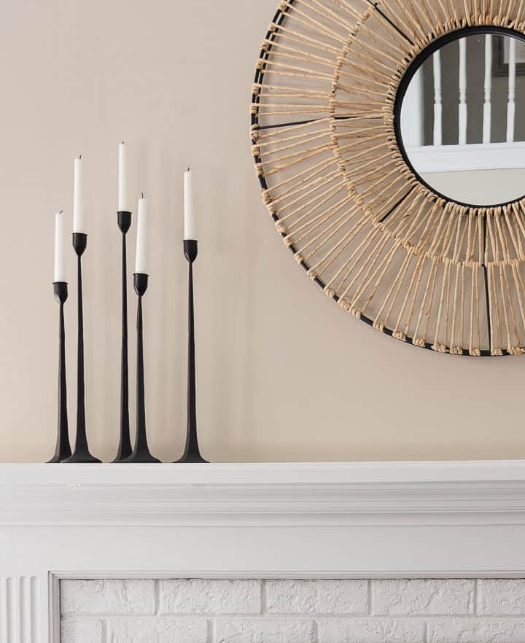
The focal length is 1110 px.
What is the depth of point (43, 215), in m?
2.299
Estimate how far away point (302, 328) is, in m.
2.238
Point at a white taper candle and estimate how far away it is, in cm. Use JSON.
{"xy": [142, 238], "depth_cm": 216.3}
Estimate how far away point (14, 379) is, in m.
2.283
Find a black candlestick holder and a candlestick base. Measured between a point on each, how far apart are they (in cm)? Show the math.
Black candlestick holder: at (124, 344), depth: about 218.2 cm
Candlestick base: at (141, 458), depth: about 214.3 cm
Gap in the image plane: about 22.4 cm
Depth gap = 218.2 - 214.3 = 3.9 cm
Distance = sqrt(gap in the image plane^2 + depth gap^2) = sqrt(22.4^2 + 3.9^2) = 22.7 cm
